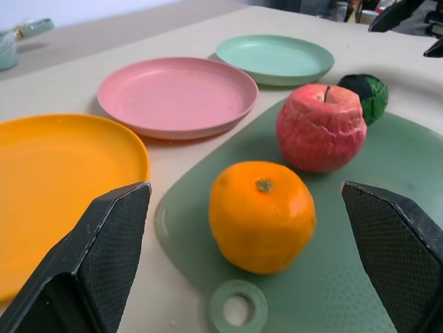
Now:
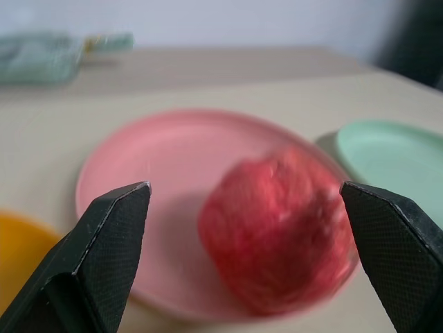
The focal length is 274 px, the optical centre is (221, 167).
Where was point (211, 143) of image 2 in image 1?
[144, 71]
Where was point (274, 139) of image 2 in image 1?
[181, 59]
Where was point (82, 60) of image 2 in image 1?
[17, 46]
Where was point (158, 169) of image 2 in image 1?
[119, 89]
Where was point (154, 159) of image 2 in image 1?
[114, 85]
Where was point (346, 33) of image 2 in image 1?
out of view
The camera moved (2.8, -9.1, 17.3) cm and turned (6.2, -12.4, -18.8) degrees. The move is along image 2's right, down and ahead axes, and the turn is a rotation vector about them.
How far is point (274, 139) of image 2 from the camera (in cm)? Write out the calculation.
In image 1: (181, 59)
Lens distortion: small
Corrected for the turn = (181, 59) rotated by (-6.2, 12.4, 18.8) degrees = (271, 94)
Parallax in y = 94 - 139 = -45 px
Pixels from centre = 94 - 167 = -73 px
Depth = (focal length * move down - pixels from centre * move ahead) / parallax = (274 * (-9.1) - (-73) * 17.3) / (-45) = (-2493.4 - (-1262.9)) / (-45) = -1230.5 / (-45) = 27.3 cm
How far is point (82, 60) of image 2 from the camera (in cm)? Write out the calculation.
In image 1: (17, 46)
Lens distortion: too large to triangulate
Estimated depth ~ 39.7 cm
